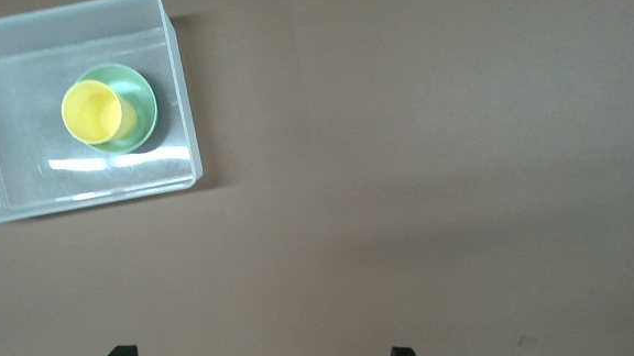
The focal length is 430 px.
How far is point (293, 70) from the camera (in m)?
0.612
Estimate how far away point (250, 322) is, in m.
0.651
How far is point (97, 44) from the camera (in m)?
0.605
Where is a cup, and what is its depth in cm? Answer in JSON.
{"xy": [98, 118], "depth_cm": 56.5}
